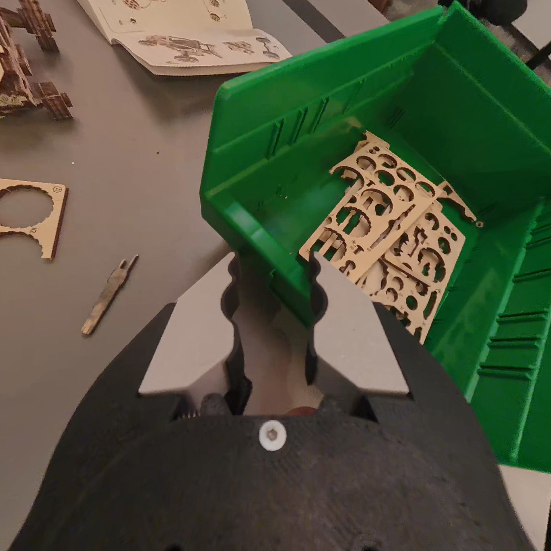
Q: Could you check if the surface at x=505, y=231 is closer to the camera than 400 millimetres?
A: Yes.
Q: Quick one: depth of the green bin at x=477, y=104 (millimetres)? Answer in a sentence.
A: Seen from the camera, the green bin at x=477, y=104 lies at a depth of 224 millimetres.
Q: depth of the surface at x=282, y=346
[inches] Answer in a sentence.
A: The estimated depth of the surface at x=282, y=346 from the camera is 6.7 inches.
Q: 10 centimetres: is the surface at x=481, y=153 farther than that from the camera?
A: Yes.
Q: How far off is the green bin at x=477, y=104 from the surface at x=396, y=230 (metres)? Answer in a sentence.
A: The estimated distance from the green bin at x=477, y=104 to the surface at x=396, y=230 is 0.157 metres.
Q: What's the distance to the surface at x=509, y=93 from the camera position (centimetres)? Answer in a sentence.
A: The surface at x=509, y=93 lies at roughly 20.8 centimetres from the camera.
